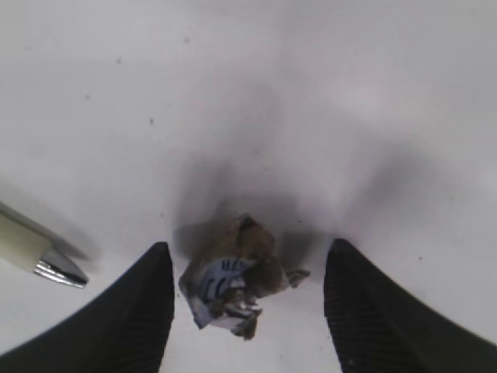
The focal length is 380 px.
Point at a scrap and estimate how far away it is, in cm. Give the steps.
Location: (229, 284)
Opposite edges: (197, 325), (275, 239)
Span in the image = √((275 - 197)² + (325 - 239)²) = 116 px
True span ≈ 3.3 cm
Distance from the camera = focal length · true span / span in the image = 380 · 3.3 / 116 = 10.8 cm
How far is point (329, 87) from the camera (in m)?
0.10
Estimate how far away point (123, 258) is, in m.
0.13
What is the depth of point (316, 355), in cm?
14.0
